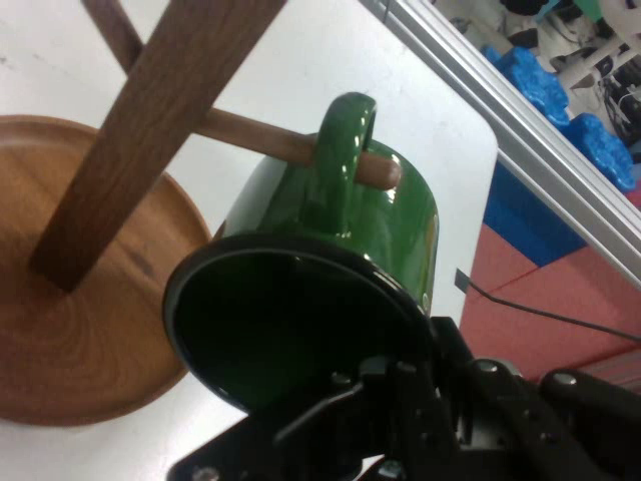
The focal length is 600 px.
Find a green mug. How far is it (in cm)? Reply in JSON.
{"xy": [312, 285], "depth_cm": 21.3}
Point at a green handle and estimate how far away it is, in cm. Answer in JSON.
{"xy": [344, 137], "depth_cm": 15.2}
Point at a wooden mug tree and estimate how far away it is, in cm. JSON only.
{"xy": [87, 356], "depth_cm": 27.3}
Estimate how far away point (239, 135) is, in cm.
18.6
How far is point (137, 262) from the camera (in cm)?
30.8
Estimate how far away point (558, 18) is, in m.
2.525
